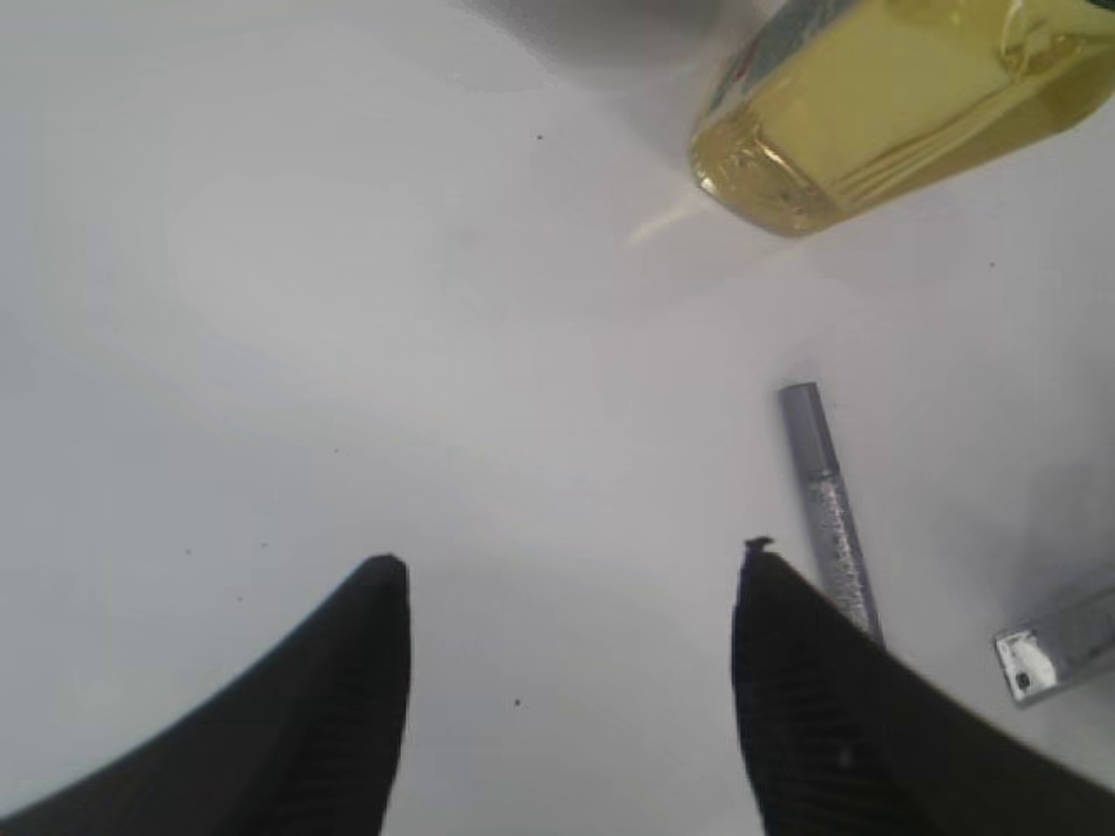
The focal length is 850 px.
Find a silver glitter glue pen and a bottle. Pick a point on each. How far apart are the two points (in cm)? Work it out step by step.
Silver glitter glue pen: pixel (828, 505), depth ≈ 29.2 cm
Bottle: pixel (871, 105), depth ≈ 21.8 cm
Gap across the image ≈ 11.2 cm
Depth gap = 29.2 - 21.8 = 7.4 cm
Straight-line distance = sqrt(gap across the image^2 + depth gap^2) = sqrt(11.2^2 + 7.4^2) = 13.4 cm
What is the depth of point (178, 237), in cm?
25.8
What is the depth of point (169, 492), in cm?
25.3
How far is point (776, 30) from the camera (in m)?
0.250
